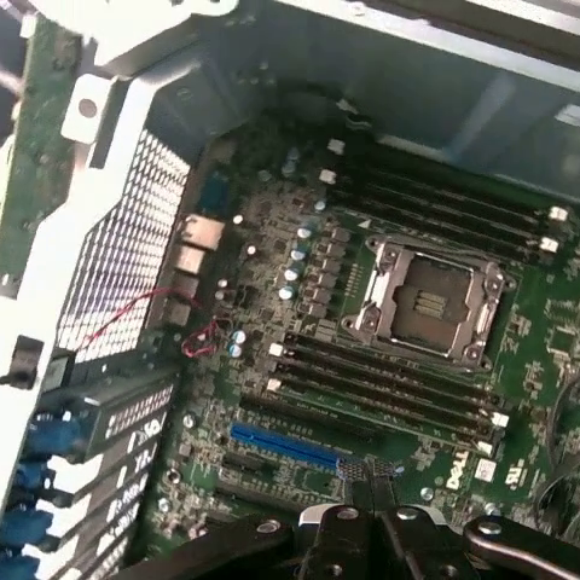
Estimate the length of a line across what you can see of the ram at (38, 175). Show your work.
Actual size ≈ 14.9 cm
Endpoints: (21, 278), (63, 29)
Size in the image = sqrt((63 - 21)^2 + (278 - 29)^2) = 253 px
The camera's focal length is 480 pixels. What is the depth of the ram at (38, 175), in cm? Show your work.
Depth = focal length * actual size / size in the image = 480 * 14.9 / 253 = 28.3 cm
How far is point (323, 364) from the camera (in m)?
0.315
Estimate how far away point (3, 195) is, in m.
0.256
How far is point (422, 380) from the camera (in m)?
0.313
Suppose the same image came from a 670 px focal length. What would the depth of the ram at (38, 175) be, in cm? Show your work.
Depth = focal length * actual size / size in the image = 670 * 14.9 / 253 = 39.5 cm
